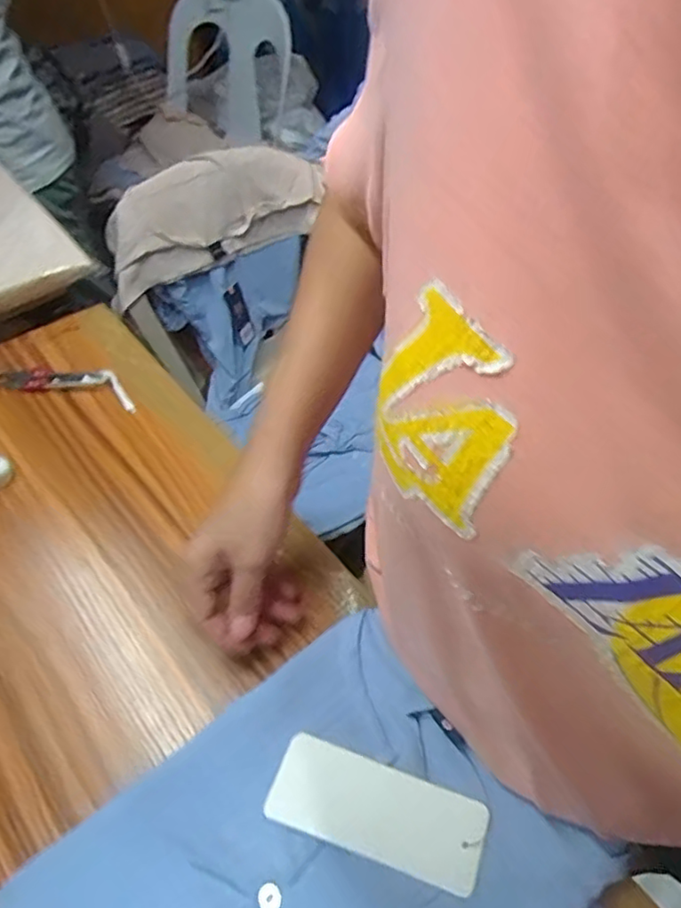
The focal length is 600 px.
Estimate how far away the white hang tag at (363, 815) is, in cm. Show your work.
Edge pixels: (277, 771), (482, 855)
True size ≈ 12.4 cm
Size in pixels = sqrt((482 - 277)^2 + (855 - 771)^2) = 222 px
Distance from the camera = focal length * true size / size in pixels = 600 * 12.4 / 222 = 33.5 cm
